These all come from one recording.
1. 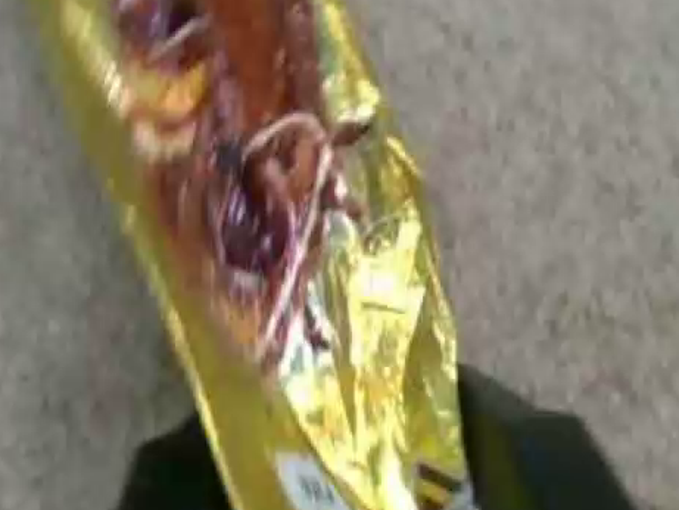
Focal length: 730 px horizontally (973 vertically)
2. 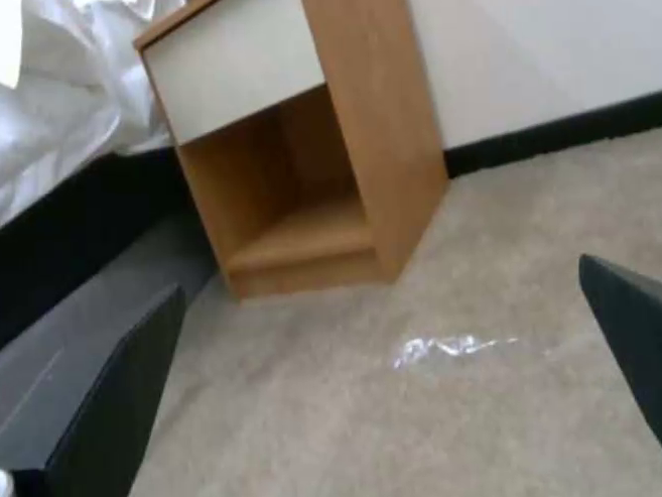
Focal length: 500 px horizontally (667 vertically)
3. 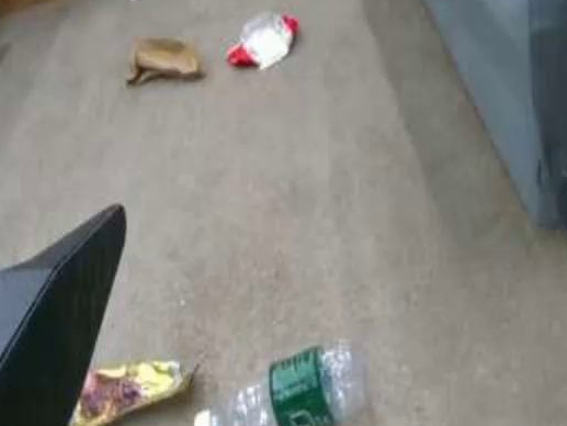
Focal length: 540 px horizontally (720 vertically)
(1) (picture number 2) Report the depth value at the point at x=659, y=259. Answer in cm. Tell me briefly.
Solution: It's about 58.6 centimetres away.
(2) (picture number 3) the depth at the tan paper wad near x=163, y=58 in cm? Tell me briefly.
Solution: Depth: 112.4 centimetres.
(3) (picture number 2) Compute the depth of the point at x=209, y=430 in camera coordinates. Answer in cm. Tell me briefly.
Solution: It's about 73.5 centimetres away.
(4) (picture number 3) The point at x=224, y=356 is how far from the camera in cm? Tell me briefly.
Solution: Depth: 66.6 centimetres.
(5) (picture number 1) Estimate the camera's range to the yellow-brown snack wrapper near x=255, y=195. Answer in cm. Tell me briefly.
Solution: Its depth is about 11.5 centimetres.
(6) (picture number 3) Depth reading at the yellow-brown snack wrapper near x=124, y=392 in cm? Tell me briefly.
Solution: I'd estimate 65.6 centimetres.
